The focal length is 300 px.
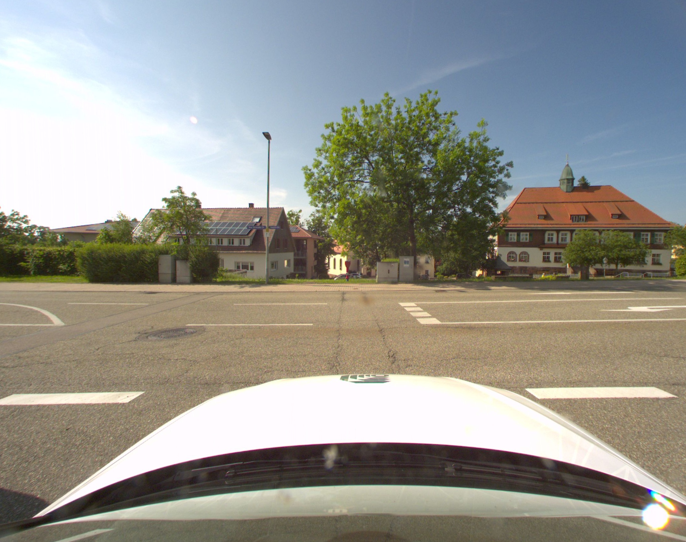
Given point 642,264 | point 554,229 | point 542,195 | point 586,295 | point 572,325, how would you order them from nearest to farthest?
point 572,325
point 586,295
point 642,264
point 554,229
point 542,195

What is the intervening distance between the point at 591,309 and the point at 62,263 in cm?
3266

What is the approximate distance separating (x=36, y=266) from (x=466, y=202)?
32.2 metres

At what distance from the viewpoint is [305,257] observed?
63155 millimetres

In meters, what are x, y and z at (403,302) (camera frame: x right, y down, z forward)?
(2.05, 1.04, 9.95)

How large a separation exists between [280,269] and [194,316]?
119 feet

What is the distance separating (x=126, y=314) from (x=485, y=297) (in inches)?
457

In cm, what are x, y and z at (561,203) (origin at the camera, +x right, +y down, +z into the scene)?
(4199, -1275, 5463)

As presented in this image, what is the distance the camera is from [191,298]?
39.2 ft

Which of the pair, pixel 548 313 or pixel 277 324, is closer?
pixel 277 324

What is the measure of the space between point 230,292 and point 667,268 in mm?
68766

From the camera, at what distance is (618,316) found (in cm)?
738

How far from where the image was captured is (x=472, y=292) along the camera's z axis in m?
12.3

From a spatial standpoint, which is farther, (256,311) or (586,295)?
(586,295)

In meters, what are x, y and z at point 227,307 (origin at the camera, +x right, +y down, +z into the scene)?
(-3.59, 1.11, 9.63)

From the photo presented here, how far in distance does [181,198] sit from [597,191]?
69.7 metres

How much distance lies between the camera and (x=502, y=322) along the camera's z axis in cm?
688

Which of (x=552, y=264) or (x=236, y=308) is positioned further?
(x=552, y=264)

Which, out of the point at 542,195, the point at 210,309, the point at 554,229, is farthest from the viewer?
the point at 542,195

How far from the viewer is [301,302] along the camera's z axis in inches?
405

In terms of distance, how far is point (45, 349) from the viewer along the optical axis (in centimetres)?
542

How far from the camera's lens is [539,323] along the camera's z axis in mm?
6716

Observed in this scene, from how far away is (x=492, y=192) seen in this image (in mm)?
18100
